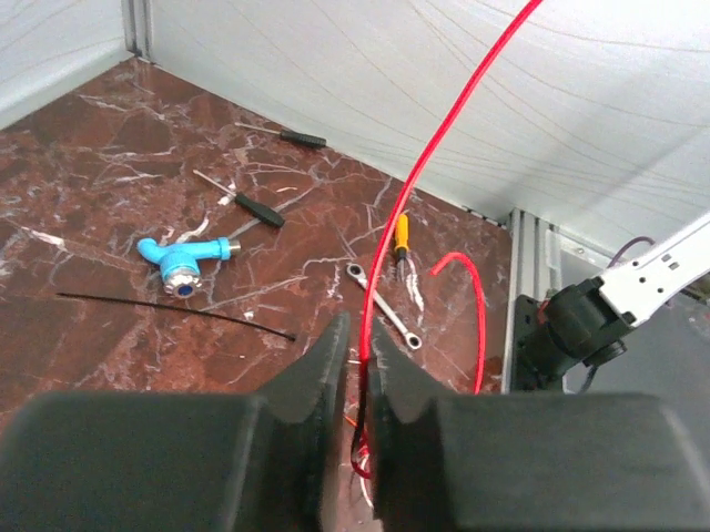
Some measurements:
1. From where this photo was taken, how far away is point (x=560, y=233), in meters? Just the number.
0.77
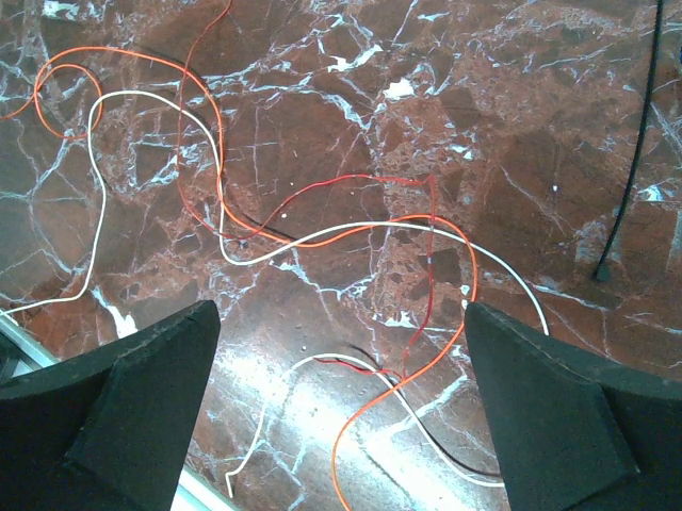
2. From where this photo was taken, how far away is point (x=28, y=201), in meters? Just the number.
0.40
